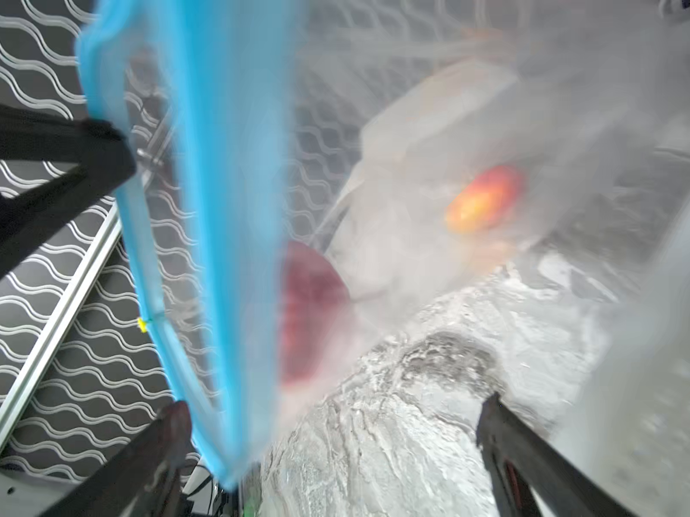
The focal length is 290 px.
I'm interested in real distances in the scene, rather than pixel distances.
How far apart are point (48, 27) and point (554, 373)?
0.828m

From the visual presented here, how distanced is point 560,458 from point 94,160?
0.170 meters

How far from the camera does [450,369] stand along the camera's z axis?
10.97 inches

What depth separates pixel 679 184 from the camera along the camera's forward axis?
0.659 feet

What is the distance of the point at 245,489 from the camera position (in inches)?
18.96

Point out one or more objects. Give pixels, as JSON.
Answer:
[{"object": "zipper", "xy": [228, 225]}]

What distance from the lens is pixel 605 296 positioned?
20.7cm

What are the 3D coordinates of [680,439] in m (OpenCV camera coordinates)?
(0.171, 0.086, 0.157)

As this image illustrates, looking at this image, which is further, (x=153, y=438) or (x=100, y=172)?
(x=100, y=172)

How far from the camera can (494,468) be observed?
0.295 ft

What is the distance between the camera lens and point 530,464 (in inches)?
2.95

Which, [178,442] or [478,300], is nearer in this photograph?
[178,442]

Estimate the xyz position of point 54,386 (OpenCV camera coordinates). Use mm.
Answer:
(-585, 241, 570)

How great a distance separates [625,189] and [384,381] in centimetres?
27.3

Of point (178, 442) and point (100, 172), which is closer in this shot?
point (178, 442)

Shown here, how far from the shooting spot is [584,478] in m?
0.066

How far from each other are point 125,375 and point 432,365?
0.662 m

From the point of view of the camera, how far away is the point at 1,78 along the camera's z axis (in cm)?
45.3
